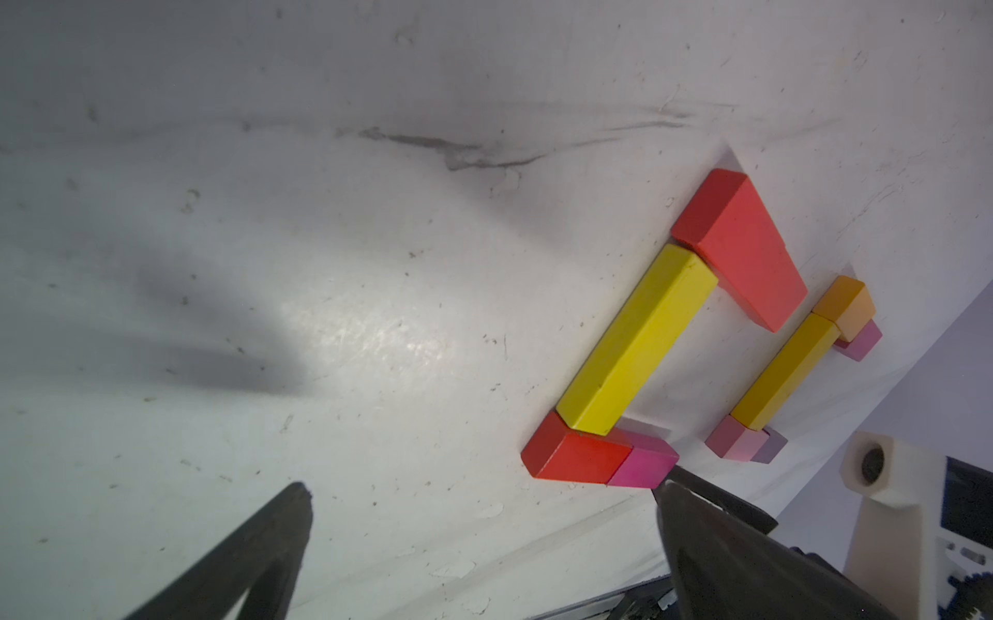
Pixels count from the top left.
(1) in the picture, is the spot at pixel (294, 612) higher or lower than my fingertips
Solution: The spot at pixel (294, 612) is lower in the picture.
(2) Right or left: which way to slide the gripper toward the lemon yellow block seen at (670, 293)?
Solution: It's right for the lemon yellow block seen at (670, 293).
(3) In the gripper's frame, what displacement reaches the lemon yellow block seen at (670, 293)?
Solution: The hand-frame displacement from the fingertips to the lemon yellow block seen at (670, 293) is 3.0 in right, 1.0 in up and 2.8 in forward.
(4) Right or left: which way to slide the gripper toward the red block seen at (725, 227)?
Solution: It's right for the red block seen at (725, 227).
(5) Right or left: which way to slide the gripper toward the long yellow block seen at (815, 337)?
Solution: It's right for the long yellow block seen at (815, 337).
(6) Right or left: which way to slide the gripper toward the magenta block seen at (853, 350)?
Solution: It's right for the magenta block seen at (853, 350).
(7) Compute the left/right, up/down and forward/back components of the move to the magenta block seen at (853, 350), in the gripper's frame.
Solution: The hand-frame displacement from the fingertips to the magenta block seen at (853, 350) is 11.9 in right, 2.9 in down and 7.0 in forward.
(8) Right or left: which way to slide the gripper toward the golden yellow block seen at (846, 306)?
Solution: It's right for the golden yellow block seen at (846, 306).
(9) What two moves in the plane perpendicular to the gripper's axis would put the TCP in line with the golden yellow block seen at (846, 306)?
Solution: The sideways and vertical offset from the gripper's axis to the golden yellow block seen at (846, 306) is 9.7 in right and 0.8 in down.
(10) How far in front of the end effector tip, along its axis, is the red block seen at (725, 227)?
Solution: That'd be 3.1 in.
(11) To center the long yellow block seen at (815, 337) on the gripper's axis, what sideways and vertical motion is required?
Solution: The sideways and vertical offset from the gripper's axis to the long yellow block seen at (815, 337) is 9.1 in right and 1.7 in down.
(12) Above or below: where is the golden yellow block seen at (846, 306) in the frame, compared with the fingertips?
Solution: The golden yellow block seen at (846, 306) appears above the fingertips in the frame.
